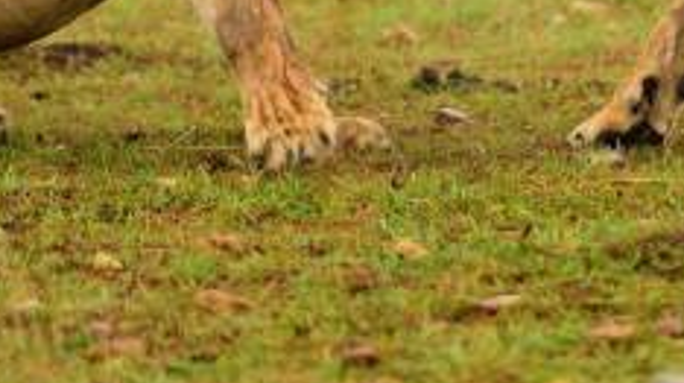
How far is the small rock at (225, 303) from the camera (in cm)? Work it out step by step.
Edges: (195, 293), (247, 309)
Physical size: about 11.2 cm
Size in pixels = sqrt((247 - 195)^2 + (309 - 293)^2) = 54 px
Focal length: about 5730 px
Depth = focal length * physical size / size in pixels = 5730 * 11.2 / 54 = 1188.4 cm
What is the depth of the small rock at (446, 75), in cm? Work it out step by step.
Edges: (409, 83), (484, 78)
Physical size: about 24.3 cm
Size in pixels = sqrt((484 - 409)^2 + (83 - 78)^2) = 75 px
Depth = focal length * physical size / size in pixels = 5730 * 24.3 / 75 = 1856.5 cm
